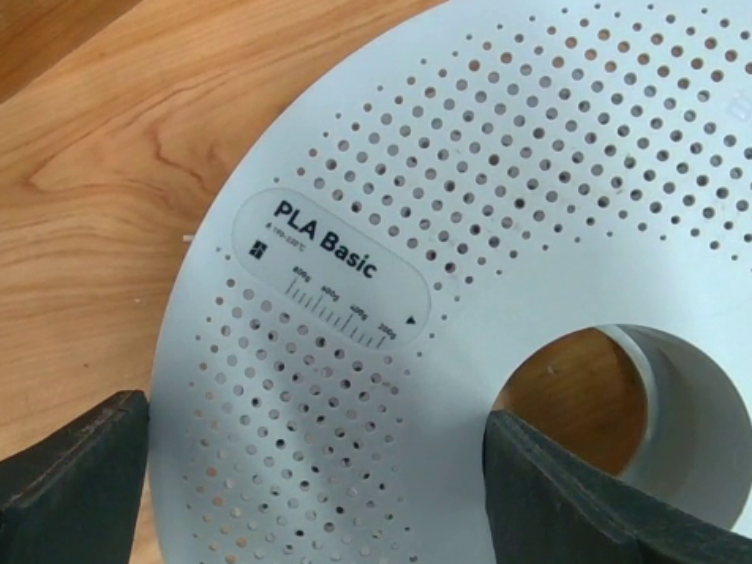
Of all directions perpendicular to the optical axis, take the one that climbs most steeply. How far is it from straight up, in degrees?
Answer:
80
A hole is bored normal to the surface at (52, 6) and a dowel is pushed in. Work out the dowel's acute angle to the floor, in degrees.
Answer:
0
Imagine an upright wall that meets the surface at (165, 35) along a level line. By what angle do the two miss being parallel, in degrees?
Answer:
90
